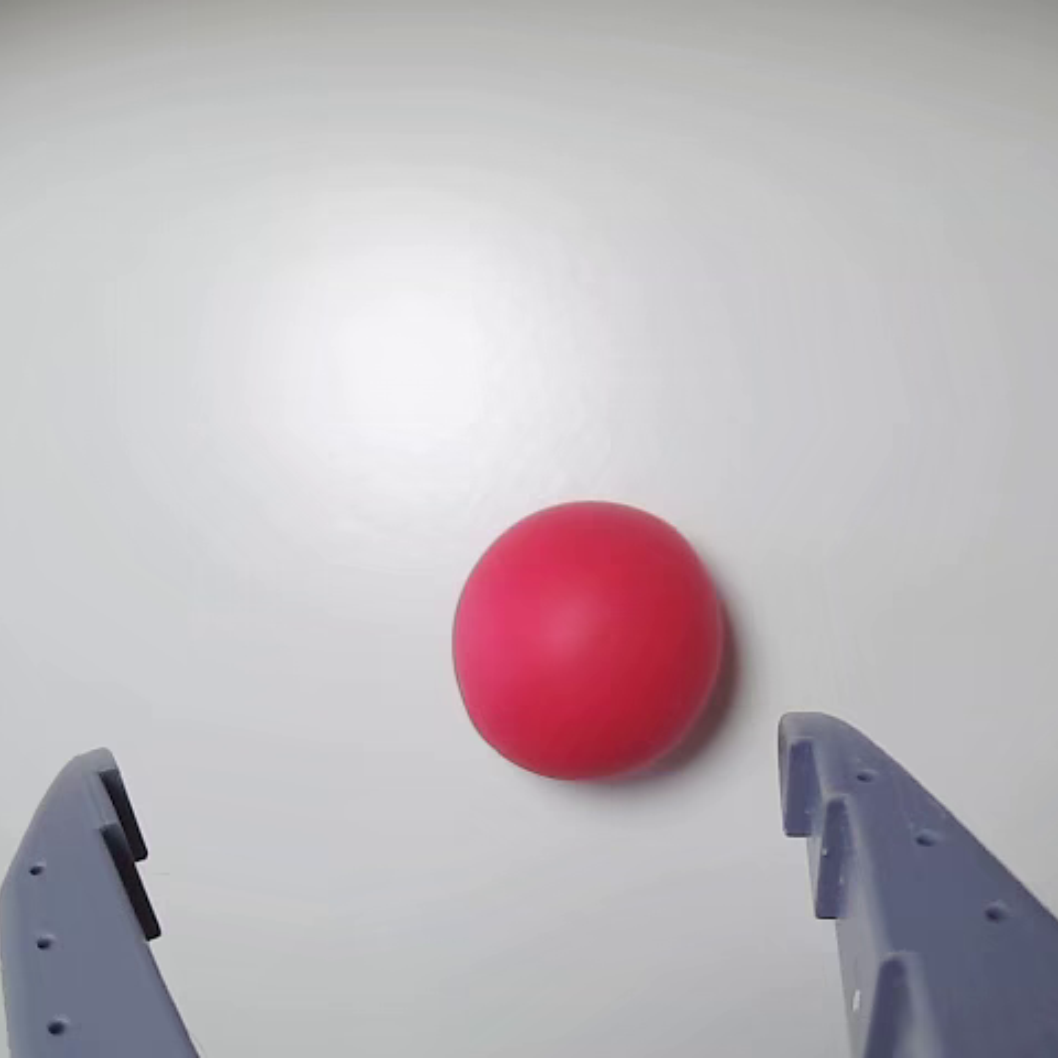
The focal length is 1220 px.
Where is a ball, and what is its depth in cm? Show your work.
Pixel: (587, 642)
Edges: (589, 503), (589, 779)
Size in the image = 779 - 503 = 276 px
Physical size ≈ 5.7 cm
Depth = focal length * physical size / size in the image = 1220 * 5.7 / 276 = 25.2 cm
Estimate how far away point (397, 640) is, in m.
0.294
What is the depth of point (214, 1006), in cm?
28.2
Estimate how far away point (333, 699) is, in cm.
29.2
